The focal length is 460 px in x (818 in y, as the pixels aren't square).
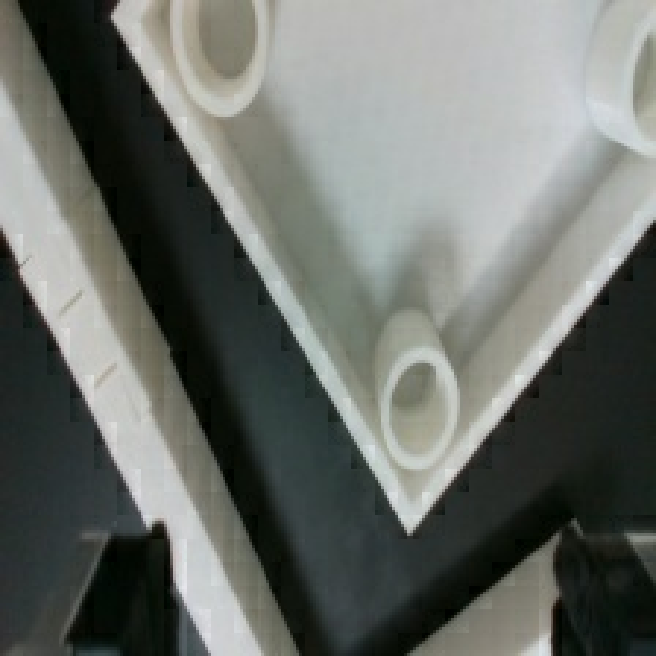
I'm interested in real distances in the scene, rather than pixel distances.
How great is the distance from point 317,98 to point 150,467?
0.107 metres

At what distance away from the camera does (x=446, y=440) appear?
0.187m

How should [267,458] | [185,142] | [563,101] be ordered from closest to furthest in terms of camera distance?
[185,142]
[563,101]
[267,458]

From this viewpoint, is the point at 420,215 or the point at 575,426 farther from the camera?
the point at 575,426

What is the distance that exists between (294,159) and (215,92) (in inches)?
1.51

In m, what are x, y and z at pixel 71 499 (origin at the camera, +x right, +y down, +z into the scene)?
(-0.123, 0.047, 0.219)

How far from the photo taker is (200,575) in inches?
7.95

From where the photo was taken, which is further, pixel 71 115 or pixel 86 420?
pixel 86 420

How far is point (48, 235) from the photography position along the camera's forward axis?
0.167 metres

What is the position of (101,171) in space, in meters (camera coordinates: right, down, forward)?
(-0.094, -0.034, 0.188)

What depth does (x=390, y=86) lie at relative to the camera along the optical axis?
0.184 m

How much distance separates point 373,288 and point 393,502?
0.170 feet

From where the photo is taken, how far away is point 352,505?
229 millimetres

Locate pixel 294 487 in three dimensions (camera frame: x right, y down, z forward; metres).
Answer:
(-0.019, 0.045, 0.225)

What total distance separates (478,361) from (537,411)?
0.132ft

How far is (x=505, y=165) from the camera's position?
19.4cm

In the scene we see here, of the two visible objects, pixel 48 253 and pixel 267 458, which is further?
pixel 267 458

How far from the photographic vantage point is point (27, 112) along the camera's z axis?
0.539 feet

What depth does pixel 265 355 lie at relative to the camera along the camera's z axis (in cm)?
20.9

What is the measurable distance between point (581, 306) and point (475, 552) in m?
0.094

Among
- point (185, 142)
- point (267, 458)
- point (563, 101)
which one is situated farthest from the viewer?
point (267, 458)

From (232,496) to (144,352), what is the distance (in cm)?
6.0

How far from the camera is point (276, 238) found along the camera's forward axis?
0.613 ft
